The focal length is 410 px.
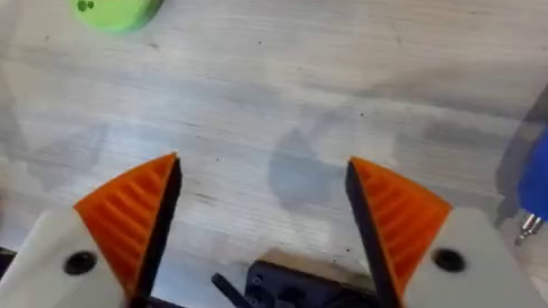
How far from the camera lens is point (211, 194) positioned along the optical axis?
36.6 centimetres

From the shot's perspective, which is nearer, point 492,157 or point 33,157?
point 492,157

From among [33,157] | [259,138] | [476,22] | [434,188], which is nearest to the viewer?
[476,22]

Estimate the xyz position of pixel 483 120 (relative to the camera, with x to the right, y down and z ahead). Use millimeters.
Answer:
(149, -24, 303)

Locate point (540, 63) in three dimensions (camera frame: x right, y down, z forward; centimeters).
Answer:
(18.0, -6.1, 28.9)

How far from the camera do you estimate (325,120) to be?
0.331 m

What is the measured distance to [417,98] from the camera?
31.2cm

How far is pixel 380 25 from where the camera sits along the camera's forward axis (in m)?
0.311

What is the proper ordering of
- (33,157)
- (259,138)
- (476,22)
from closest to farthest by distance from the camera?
(476,22), (259,138), (33,157)

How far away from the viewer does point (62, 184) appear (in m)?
0.407

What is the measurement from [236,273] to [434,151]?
0.649ft

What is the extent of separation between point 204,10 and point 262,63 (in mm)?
66

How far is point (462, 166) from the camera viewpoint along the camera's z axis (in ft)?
1.021

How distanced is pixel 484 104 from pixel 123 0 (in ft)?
0.954

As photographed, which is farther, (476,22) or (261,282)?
(261,282)

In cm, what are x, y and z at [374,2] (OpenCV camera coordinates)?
(7.4, -11.1, 30.9)

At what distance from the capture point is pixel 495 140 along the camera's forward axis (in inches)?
11.93

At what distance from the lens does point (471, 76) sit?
0.301 m

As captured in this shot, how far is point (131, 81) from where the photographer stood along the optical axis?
369 millimetres

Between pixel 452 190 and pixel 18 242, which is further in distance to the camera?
pixel 18 242

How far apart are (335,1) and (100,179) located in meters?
0.267

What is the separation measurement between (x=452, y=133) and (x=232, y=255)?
20.8 centimetres

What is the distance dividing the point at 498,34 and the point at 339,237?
0.188 metres
